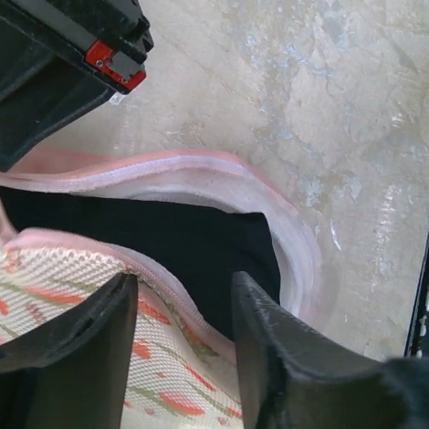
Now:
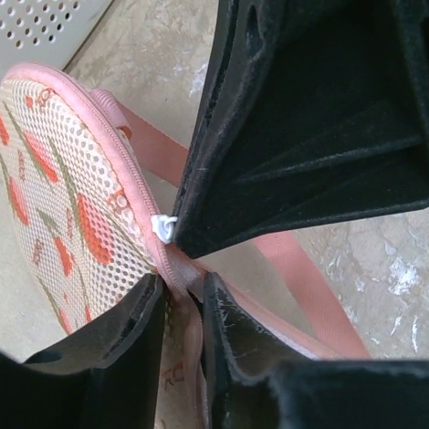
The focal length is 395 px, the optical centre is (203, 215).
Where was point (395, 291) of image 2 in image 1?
[307, 204]
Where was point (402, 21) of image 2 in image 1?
moved
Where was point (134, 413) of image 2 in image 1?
on the gripper
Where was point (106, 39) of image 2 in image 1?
out of view
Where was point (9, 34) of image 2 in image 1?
out of view
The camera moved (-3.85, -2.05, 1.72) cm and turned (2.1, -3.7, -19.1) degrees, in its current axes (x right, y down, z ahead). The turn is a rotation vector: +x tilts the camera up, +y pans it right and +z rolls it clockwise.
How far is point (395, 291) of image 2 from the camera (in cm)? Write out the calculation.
Same point in image 1: (307, 204)
Lens distortion: small
With the camera's turn undone = (307, 204) rotated by (-2.1, 3.7, 19.1) degrees = (330, 258)
Parallax in x = 330 − 395 = -65 px
Pixels from centre = 330 − 203 = 127 px
Depth = (focal length × move right − pixels from centre × move ahead) ÷ parallax = (395 × (-3.85) − 127 × 1.72) ÷ (-65) = (-1520.75 − 218.44) ÷ (-65) = -1739.19 ÷ (-65) = 26.8 cm
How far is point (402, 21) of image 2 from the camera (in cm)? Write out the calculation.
Same point in image 1: it moved, so can't triangulate
Depth ≈ 6.4 cm
